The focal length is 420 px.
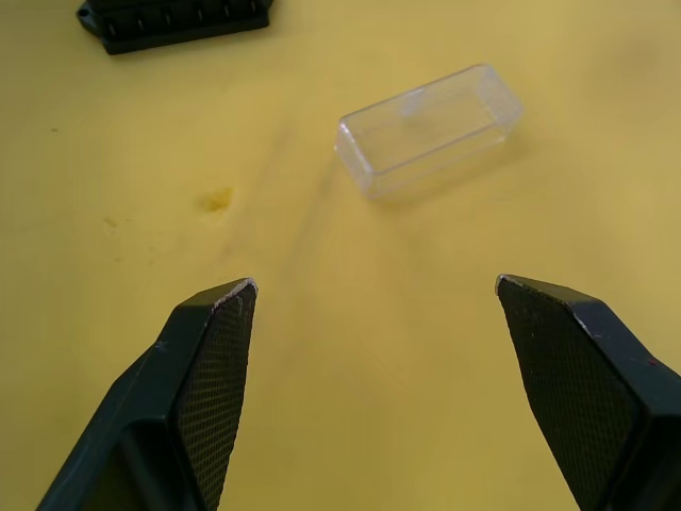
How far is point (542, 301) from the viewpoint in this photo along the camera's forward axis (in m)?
0.082

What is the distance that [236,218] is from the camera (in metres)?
0.197

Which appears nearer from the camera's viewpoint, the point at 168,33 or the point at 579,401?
the point at 579,401

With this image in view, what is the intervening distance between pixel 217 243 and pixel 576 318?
15.6 centimetres

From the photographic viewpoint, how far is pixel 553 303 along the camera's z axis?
0.252ft

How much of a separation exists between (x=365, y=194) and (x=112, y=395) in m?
0.160

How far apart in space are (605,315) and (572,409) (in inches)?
0.68

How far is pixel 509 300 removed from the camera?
0.326ft

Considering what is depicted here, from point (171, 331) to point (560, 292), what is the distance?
0.242ft

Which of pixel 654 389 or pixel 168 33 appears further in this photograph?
pixel 168 33

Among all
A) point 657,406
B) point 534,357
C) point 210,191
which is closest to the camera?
point 657,406

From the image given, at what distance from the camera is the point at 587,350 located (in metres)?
0.067

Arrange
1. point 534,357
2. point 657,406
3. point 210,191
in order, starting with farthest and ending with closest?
point 210,191 > point 534,357 > point 657,406

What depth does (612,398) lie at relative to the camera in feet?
0.203

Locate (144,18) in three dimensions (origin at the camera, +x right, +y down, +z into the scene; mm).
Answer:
(-107, -127, 221)

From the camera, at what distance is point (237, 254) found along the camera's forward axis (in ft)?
0.624

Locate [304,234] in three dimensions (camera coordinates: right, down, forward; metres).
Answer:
(-0.017, -0.008, 0.196)

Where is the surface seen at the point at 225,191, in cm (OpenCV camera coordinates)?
(-5.7, -3.0, 20.3)

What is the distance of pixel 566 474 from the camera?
73 mm

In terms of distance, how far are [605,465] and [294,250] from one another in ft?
0.482

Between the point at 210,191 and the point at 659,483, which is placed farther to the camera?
the point at 210,191

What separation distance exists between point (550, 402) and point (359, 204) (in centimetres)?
13.9

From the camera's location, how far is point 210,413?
0.068m
